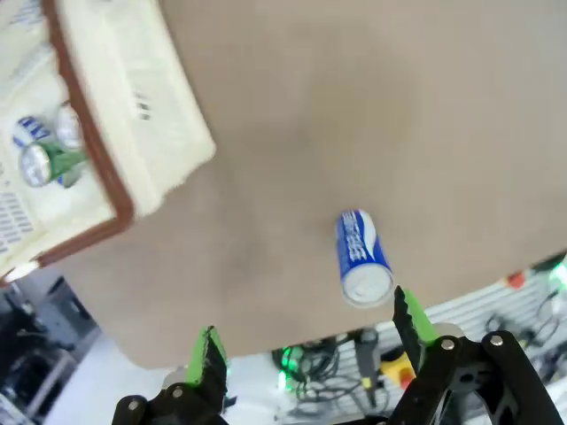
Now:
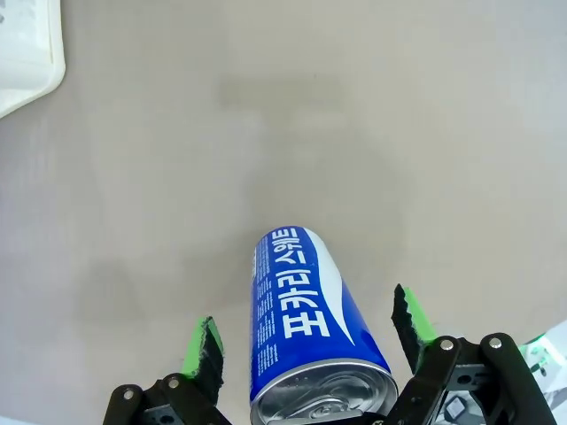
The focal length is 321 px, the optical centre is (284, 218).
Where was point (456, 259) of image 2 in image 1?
[452, 218]
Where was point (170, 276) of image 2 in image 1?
[291, 242]
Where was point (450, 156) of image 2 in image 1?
[438, 160]
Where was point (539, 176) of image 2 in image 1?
[508, 160]
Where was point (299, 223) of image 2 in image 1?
[356, 207]
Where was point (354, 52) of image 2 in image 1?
[375, 114]
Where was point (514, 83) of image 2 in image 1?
[481, 105]
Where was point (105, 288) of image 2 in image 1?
[253, 254]
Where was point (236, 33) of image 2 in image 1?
[309, 114]
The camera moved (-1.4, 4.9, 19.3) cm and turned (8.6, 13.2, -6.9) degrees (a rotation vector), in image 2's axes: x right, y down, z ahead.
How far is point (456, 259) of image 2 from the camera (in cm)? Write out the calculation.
Same point in image 1: (452, 218)
Lens distortion: too large to triangulate
Depth ≈ 23.4 cm
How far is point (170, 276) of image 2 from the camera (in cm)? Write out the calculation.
Same point in image 1: (291, 242)
Lens distortion: too large to triangulate
Depth ≈ 21.8 cm
